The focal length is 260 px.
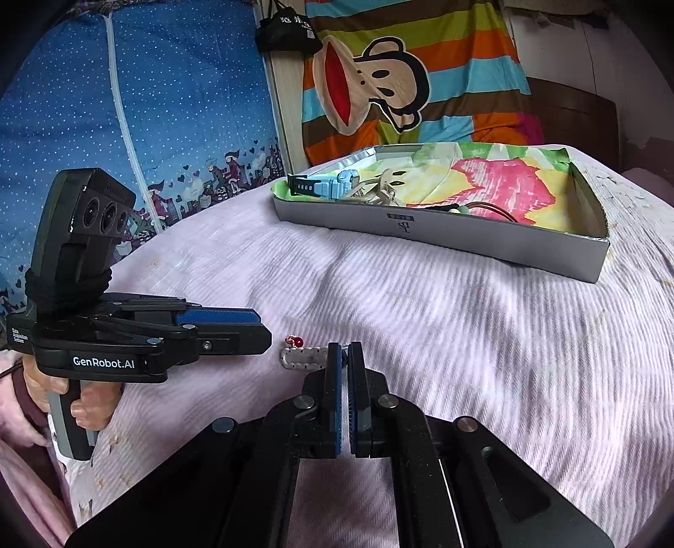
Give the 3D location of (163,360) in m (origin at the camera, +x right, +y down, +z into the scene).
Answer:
(-0.078, 0.034, 0.092)

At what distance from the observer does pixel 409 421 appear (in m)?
0.067

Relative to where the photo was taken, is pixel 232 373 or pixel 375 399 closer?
pixel 375 399

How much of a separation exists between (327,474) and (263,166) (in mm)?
1234

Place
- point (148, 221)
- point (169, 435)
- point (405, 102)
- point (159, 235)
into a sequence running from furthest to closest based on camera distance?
1. point (405, 102)
2. point (148, 221)
3. point (159, 235)
4. point (169, 435)

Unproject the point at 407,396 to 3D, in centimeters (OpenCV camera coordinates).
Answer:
(3.2, 5.3, 11.0)

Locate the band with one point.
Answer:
(301, 358)

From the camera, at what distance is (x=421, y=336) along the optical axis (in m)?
0.135

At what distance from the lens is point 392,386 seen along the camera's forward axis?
0.117m

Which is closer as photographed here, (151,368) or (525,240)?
(151,368)

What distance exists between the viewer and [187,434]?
4.32 inches

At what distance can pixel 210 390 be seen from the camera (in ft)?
0.471

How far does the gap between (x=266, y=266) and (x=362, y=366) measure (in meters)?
0.159

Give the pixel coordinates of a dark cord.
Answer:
(493, 209)

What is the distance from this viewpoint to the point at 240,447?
0.062m

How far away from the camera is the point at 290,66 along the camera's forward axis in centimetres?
106.7

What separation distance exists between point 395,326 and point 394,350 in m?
0.018

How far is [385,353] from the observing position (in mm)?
131

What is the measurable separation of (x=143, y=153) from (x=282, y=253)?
2.791 feet
